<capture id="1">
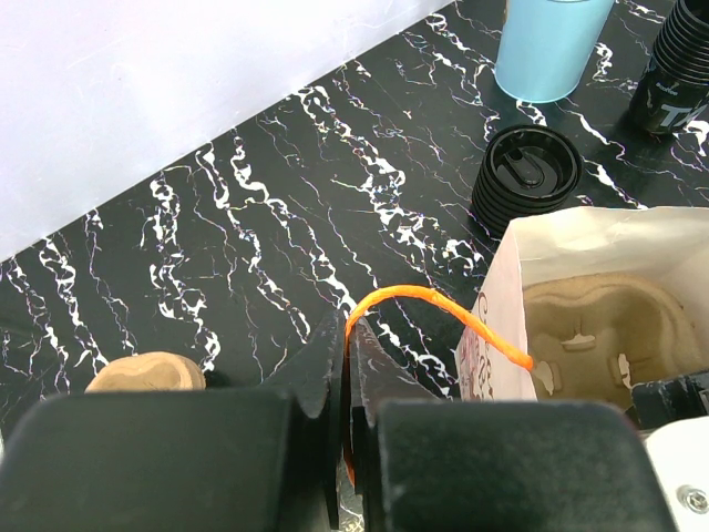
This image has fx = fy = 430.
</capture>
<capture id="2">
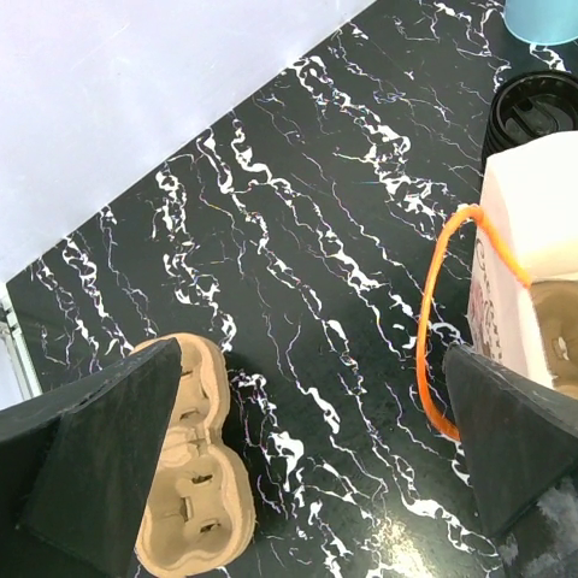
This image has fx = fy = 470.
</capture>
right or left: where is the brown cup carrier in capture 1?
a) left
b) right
a

